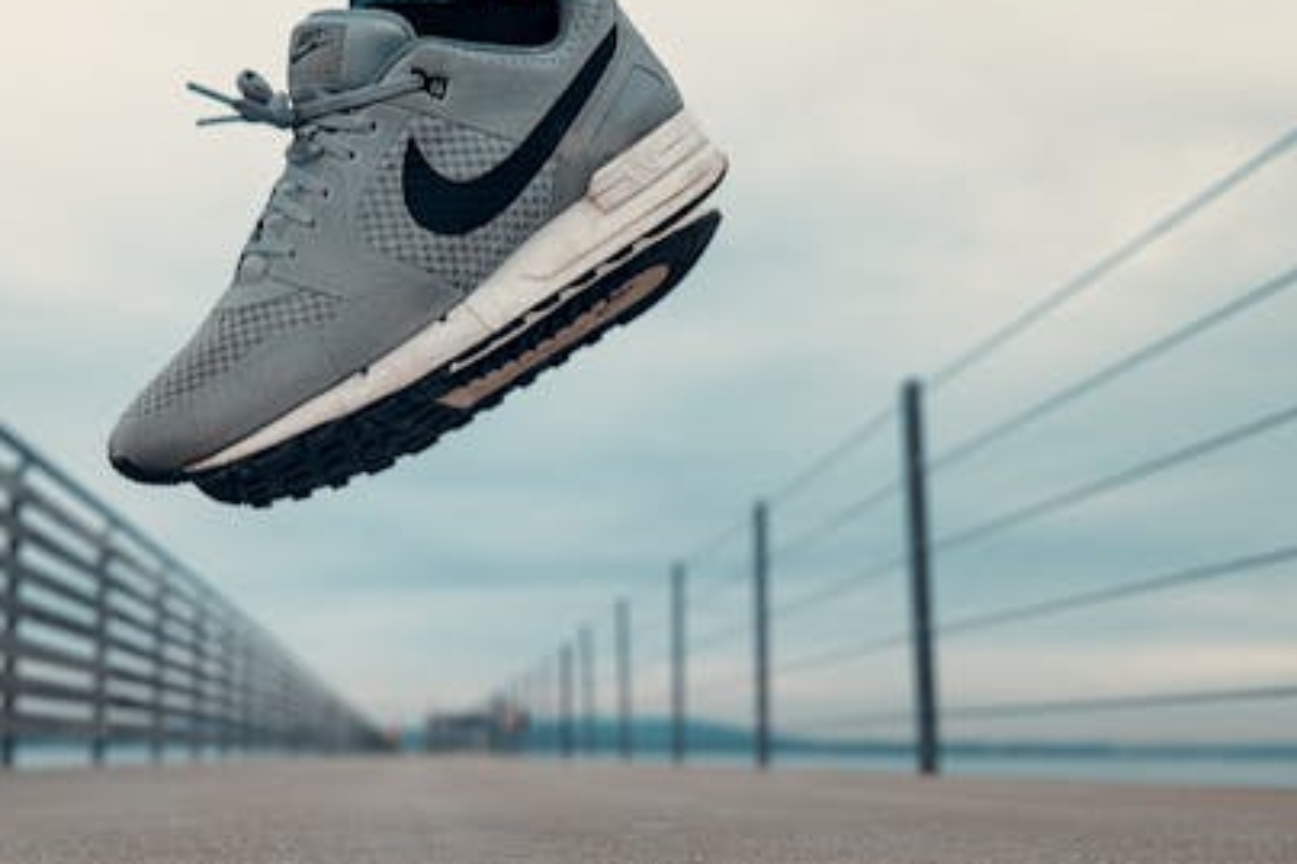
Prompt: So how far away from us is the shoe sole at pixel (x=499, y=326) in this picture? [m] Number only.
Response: 0.709

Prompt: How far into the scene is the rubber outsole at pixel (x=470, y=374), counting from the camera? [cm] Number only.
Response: 71.9

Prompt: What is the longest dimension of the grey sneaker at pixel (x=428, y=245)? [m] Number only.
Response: 0.276

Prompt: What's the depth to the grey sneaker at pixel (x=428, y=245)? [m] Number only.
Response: 0.705

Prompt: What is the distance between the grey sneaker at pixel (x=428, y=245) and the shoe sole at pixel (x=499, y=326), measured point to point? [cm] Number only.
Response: 4.4

